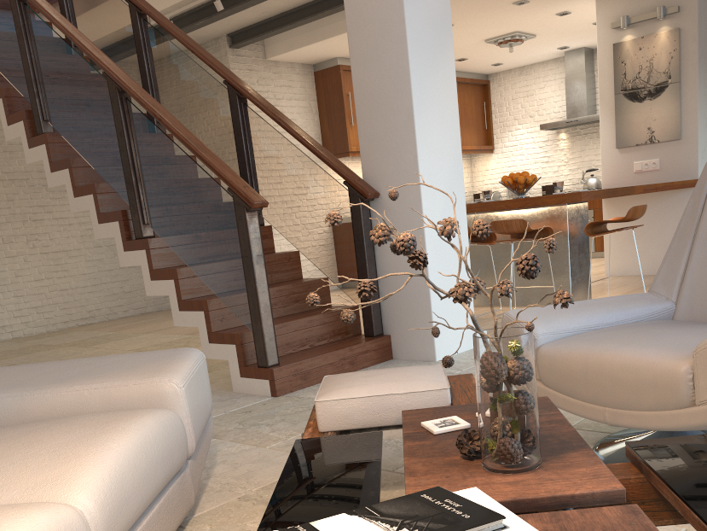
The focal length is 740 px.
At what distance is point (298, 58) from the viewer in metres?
9.46

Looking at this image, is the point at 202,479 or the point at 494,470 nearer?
the point at 494,470

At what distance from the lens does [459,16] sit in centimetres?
826

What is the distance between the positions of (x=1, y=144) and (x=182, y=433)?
289 inches

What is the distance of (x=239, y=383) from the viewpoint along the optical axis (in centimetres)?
426

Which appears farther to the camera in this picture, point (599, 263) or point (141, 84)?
point (599, 263)

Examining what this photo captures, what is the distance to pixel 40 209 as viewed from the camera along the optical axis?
29.0ft

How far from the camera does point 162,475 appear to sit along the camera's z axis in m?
2.05

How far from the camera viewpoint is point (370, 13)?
458cm

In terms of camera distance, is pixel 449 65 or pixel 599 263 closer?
pixel 449 65

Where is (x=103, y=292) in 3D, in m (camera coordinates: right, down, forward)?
(-3.05, 0.35, 9.29)

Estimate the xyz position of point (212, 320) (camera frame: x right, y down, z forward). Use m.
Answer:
(-0.82, 0.32, 4.37)

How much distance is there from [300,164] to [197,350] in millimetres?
2559

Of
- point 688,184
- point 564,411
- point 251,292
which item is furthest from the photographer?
point 688,184

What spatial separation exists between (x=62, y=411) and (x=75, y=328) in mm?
6894

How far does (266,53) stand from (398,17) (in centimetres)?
516

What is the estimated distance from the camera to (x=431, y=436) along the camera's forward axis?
5.66 feet

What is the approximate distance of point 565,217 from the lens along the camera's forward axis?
613cm

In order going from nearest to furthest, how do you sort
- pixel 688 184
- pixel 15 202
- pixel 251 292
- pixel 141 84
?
1. pixel 251 292
2. pixel 141 84
3. pixel 688 184
4. pixel 15 202

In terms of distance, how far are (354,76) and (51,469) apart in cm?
348

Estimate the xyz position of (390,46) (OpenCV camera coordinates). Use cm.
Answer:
(21, -122, 450)

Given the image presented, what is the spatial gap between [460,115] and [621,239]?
14.0ft

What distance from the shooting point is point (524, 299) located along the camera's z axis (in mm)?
6449
